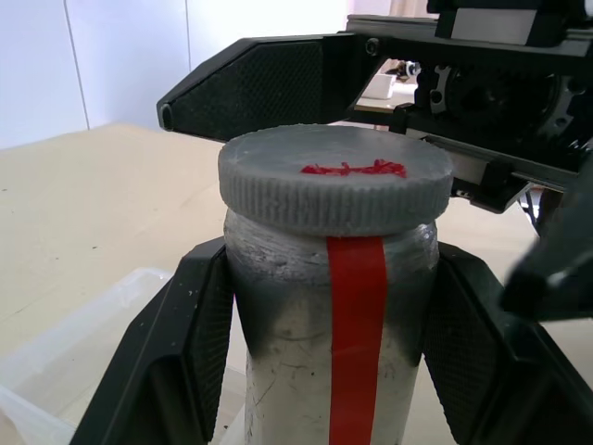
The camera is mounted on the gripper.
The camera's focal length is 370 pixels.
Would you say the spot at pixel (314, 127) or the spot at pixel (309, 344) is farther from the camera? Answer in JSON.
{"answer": "spot at pixel (314, 127)"}
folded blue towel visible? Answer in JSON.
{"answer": false}
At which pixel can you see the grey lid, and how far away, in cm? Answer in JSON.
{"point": [334, 181], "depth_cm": 6.1}
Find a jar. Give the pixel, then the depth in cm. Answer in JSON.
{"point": [287, 351], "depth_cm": 7.5}
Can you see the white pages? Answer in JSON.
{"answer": false}
